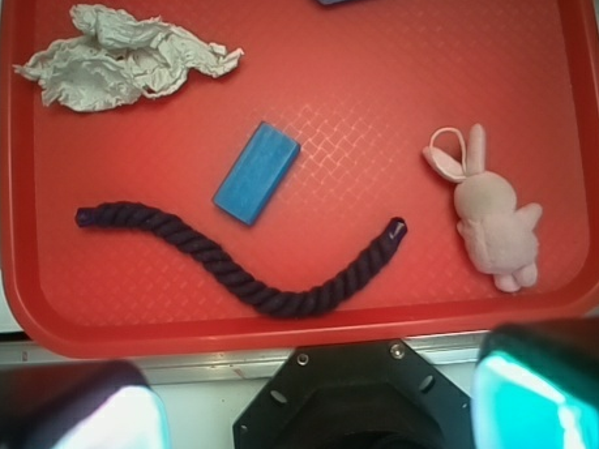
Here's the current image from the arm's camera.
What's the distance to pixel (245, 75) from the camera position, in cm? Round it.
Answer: Depth: 29 cm.
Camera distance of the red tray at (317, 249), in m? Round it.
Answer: The depth is 0.28 m.
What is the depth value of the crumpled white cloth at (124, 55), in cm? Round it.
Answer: It's 29 cm away.
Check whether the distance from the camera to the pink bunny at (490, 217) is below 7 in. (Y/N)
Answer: N
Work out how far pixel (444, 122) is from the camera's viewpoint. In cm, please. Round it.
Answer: It's 29 cm away.
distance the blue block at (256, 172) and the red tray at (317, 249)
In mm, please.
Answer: Somewhere around 64 mm.
